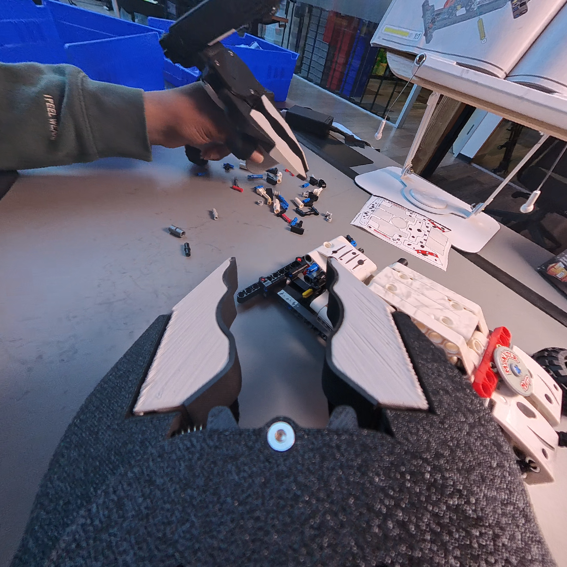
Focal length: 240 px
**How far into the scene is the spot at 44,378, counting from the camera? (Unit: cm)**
14.9 centimetres

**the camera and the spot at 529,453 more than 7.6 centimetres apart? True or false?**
True

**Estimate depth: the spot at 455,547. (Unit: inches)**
1.5 inches

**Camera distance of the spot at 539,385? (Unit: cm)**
12.6 centimetres

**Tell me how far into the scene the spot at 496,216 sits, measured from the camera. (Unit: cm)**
208.0 centimetres

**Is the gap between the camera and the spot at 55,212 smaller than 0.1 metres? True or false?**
False

